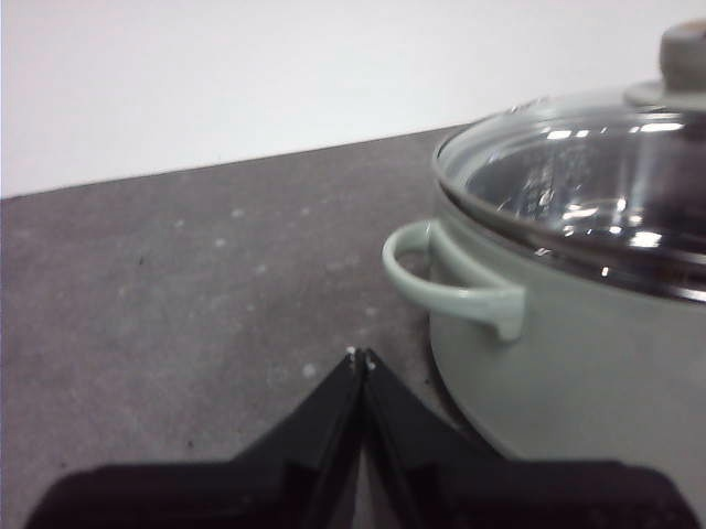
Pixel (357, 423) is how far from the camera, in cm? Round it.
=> 11 cm
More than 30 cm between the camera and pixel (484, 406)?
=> nope
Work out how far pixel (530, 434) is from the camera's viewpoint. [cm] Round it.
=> 22 cm
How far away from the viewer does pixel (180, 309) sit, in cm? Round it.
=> 42 cm
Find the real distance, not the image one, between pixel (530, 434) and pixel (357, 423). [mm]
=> 133 mm
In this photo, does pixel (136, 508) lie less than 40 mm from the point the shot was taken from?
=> nope
